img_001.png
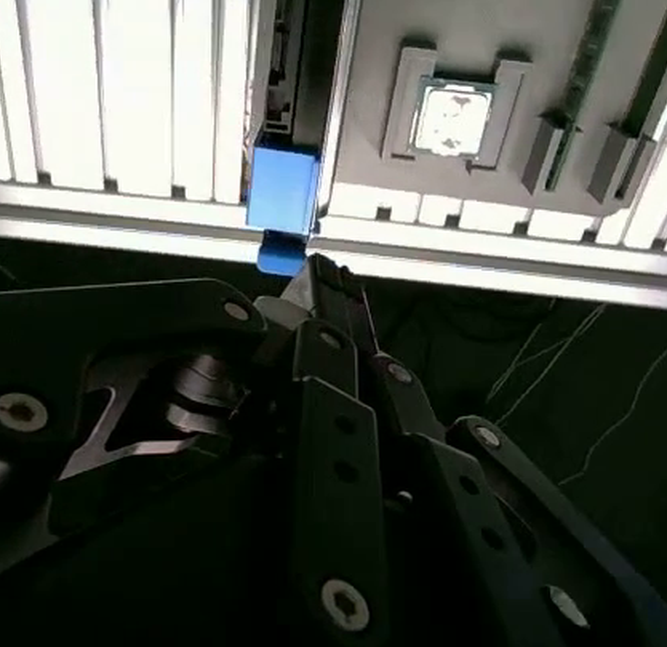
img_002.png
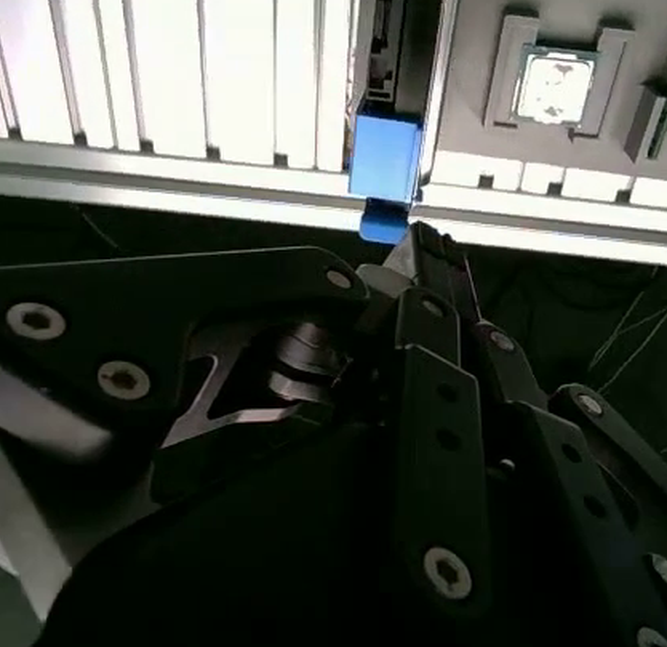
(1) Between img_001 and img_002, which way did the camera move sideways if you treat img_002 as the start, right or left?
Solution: right
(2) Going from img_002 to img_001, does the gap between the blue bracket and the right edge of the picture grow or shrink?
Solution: grow
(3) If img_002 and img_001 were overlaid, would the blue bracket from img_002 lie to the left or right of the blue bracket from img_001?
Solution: right
